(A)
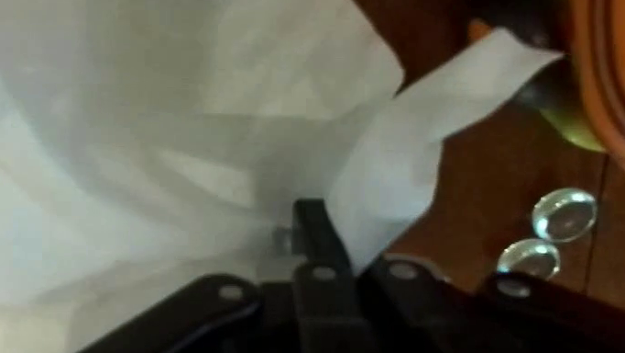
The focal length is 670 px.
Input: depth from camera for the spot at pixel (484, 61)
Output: 14.8 cm
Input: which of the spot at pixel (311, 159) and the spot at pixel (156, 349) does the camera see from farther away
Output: the spot at pixel (311, 159)
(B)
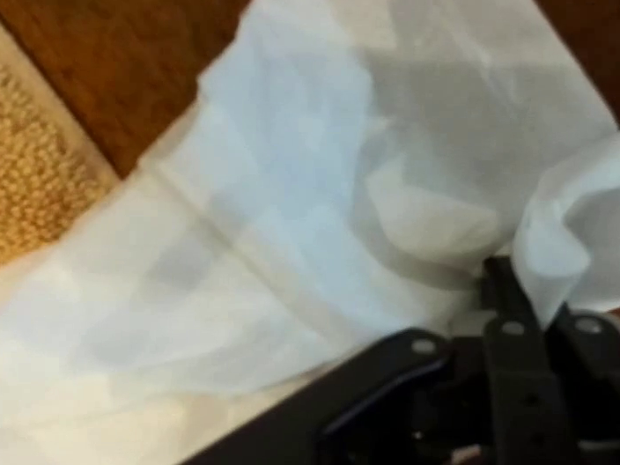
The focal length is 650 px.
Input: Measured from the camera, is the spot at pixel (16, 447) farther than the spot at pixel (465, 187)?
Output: yes
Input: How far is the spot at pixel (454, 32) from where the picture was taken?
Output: 12.8 cm
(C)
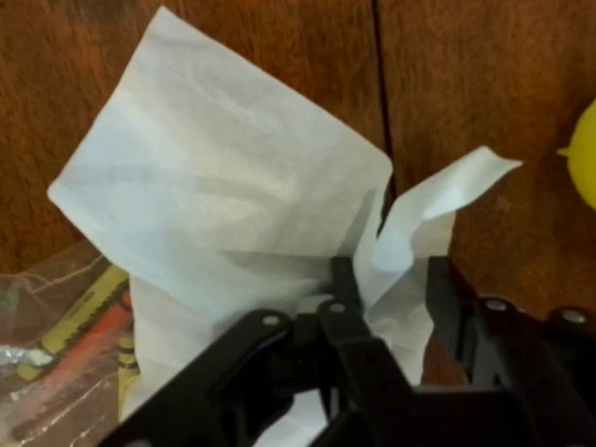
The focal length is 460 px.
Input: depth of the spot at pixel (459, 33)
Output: 14.9 cm
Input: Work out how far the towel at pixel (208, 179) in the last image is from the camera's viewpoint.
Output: 15.0 cm
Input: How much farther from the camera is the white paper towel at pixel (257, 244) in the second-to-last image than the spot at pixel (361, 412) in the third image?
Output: 7.3 cm
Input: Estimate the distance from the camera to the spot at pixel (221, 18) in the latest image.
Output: 14.2 cm
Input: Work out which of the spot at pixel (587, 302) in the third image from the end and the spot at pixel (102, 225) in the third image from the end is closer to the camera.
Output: the spot at pixel (587, 302) in the third image from the end
